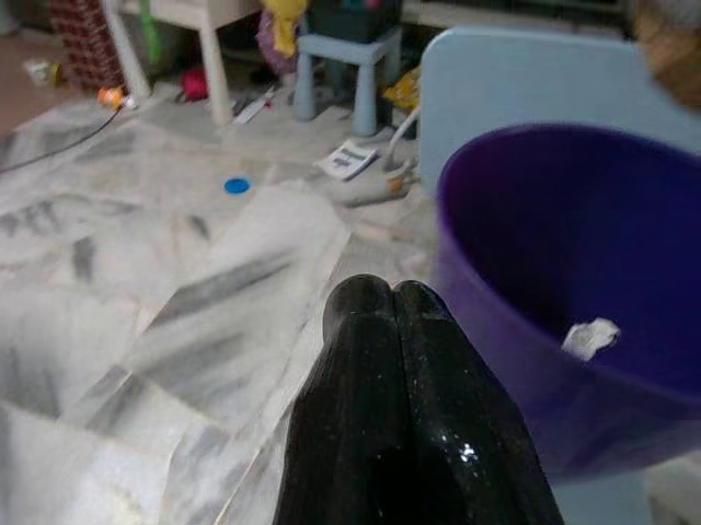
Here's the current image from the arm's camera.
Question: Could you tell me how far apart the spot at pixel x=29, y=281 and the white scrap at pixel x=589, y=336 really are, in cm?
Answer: Measured point to point, the spot at pixel x=29, y=281 and the white scrap at pixel x=589, y=336 are 113.8 centimetres apart.

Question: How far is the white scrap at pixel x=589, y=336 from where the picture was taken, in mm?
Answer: The estimated depth of the white scrap at pixel x=589, y=336 from the camera is 398 millimetres.

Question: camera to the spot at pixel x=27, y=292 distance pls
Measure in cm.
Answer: The camera is separated from the spot at pixel x=27, y=292 by 99.3 centimetres.

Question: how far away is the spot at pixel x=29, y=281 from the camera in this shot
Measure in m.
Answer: The depth of the spot at pixel x=29, y=281 is 1.015 metres.

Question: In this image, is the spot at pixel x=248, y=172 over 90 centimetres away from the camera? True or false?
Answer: true

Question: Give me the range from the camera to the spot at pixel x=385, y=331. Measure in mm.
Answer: Relative to the camera, the spot at pixel x=385, y=331 sits at a depth of 70 millimetres.

